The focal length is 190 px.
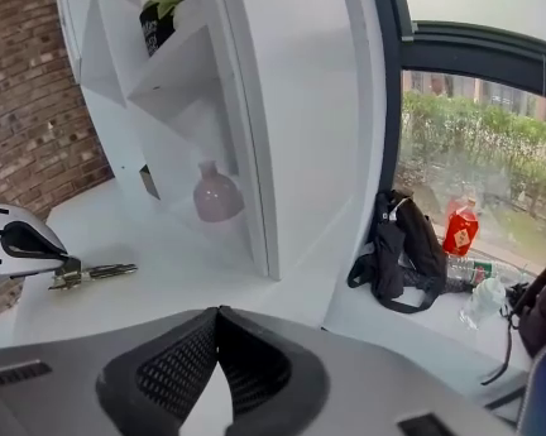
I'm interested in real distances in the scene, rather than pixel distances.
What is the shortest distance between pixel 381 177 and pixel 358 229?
0.791 ft

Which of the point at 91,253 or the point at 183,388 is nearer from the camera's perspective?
the point at 183,388

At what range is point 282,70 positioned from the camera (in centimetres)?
11.9

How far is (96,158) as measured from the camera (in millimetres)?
695

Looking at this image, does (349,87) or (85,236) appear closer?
(349,87)

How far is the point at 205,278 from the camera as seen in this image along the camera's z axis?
210 millimetres

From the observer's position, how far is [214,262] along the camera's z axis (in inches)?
9.13

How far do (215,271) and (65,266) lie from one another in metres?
0.203

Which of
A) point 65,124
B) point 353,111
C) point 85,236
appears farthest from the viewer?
point 65,124

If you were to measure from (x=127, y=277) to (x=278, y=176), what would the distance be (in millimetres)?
242

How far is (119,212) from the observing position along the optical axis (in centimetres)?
38.1

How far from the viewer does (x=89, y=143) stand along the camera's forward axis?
64.1 cm

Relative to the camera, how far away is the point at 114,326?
0.147 meters

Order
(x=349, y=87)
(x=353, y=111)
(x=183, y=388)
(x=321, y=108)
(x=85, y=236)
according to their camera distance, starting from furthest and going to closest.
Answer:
(x=85, y=236), (x=353, y=111), (x=349, y=87), (x=321, y=108), (x=183, y=388)

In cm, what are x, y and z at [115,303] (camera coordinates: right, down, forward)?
(-18.7, 11.1, 17.2)

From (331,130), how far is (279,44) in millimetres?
116

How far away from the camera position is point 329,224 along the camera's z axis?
0.938 ft

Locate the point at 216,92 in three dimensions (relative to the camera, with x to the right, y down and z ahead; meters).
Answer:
(-0.111, -0.277, 0.360)

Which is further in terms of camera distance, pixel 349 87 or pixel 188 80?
pixel 188 80

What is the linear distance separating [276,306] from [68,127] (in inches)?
45.70

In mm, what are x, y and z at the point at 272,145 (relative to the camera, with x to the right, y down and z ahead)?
(1, -51, 132)

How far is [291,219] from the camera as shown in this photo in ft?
0.604

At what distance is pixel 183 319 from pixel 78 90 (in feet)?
3.903
